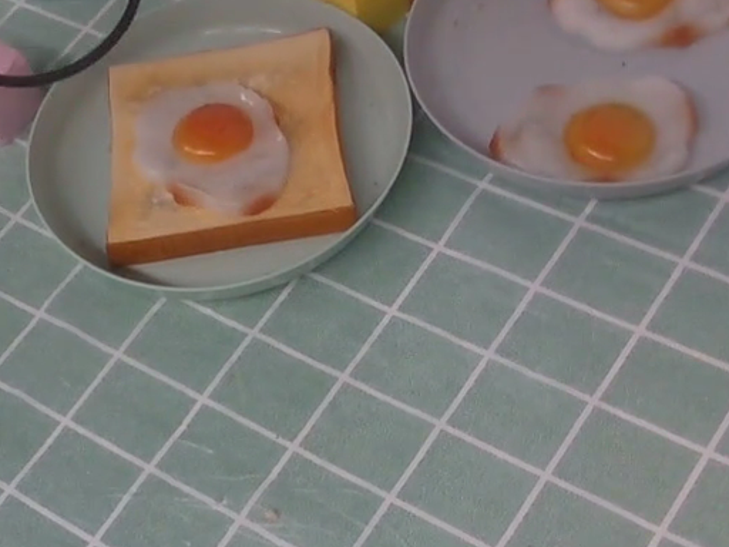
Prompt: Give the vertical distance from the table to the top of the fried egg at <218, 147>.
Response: 3.2 centimeters

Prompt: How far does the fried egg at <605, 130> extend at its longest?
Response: 8.8 centimeters

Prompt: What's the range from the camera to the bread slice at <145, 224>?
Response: 59.4 centimeters

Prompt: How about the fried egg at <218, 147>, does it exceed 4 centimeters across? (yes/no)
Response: yes

